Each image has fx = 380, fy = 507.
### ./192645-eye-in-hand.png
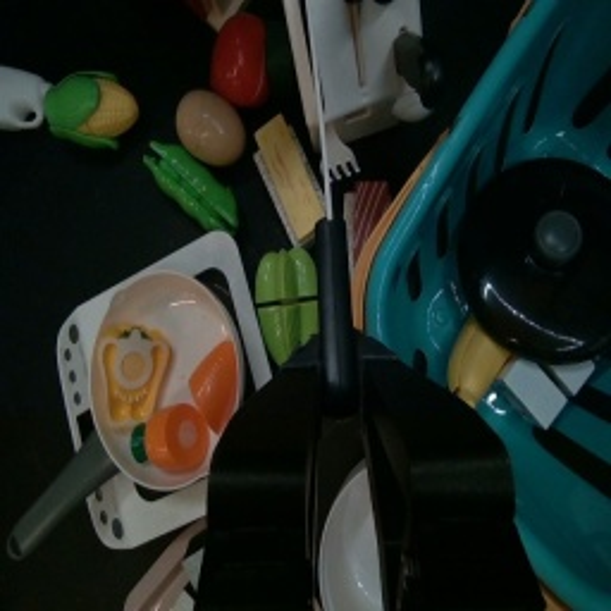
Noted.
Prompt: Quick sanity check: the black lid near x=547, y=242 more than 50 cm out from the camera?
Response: no

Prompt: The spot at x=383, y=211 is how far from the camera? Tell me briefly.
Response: Somewhere near 27.3 cm.

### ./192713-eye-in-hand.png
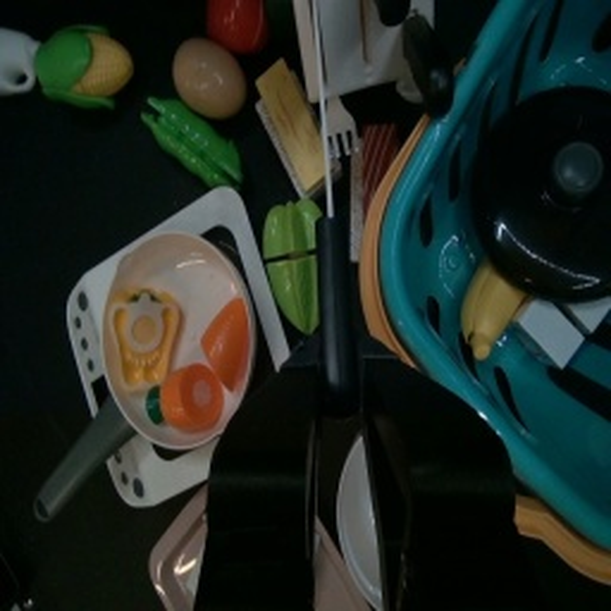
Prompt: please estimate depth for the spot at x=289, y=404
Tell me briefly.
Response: Depth: 9.2 cm.

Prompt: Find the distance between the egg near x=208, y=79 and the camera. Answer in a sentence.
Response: It's 27.3 cm away.

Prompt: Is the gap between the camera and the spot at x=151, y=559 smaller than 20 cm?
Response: no

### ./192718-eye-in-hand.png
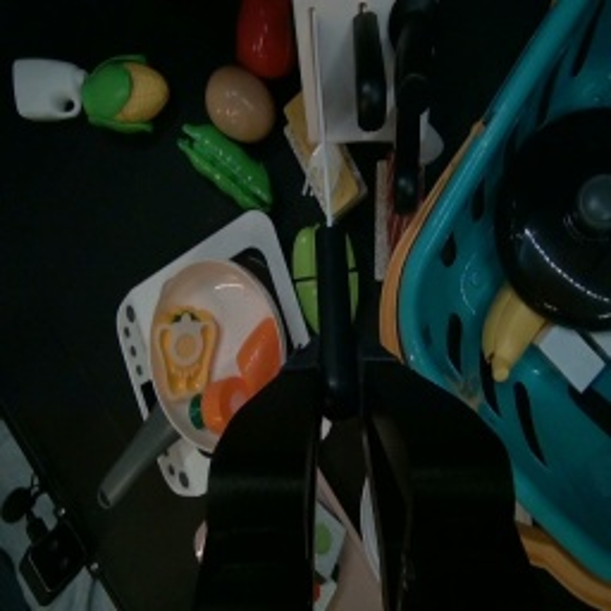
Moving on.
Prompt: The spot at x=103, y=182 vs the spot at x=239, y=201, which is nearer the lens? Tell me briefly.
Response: the spot at x=239, y=201

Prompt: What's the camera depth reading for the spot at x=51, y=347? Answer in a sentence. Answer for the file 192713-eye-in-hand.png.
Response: The depth is 33.1 cm.

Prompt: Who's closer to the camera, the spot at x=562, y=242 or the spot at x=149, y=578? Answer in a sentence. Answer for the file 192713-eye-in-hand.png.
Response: The nearer one is the spot at x=562, y=242.

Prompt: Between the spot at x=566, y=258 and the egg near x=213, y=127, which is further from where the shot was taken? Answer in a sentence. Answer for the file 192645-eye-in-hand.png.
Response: The farther one is the egg near x=213, y=127.

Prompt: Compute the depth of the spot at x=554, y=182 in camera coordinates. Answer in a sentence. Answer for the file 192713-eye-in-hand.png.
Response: The spot at x=554, y=182 sits about 22.2 cm away.

